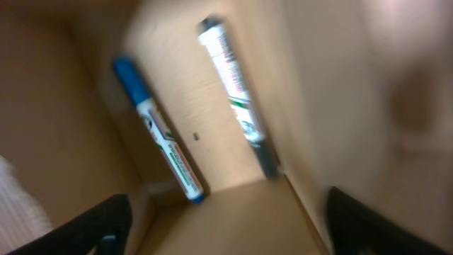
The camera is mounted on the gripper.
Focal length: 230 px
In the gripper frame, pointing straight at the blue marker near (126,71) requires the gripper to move up.
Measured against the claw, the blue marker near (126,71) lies left.
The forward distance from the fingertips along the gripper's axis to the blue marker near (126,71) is 0.110 metres.
